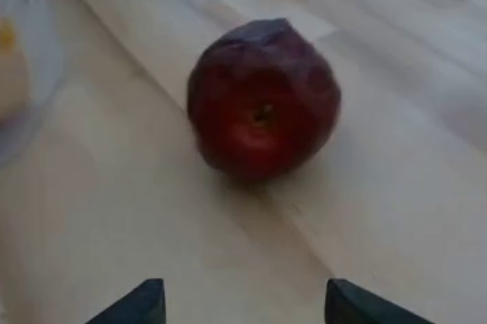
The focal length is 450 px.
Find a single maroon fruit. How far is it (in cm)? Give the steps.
Position in the image: (262, 96)
Opposite edges: (199, 150), (319, 54)
Size in the image = sqrt((319 - 199)^2 + (150 - 54)^2) = 154 px
True size: about 7.0 cm
Depth = focal length * true size / size in the image = 450 * 7.0 / 154 = 20.5 cm
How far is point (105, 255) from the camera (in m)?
0.22
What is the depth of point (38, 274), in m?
0.22
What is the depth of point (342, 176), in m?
0.24
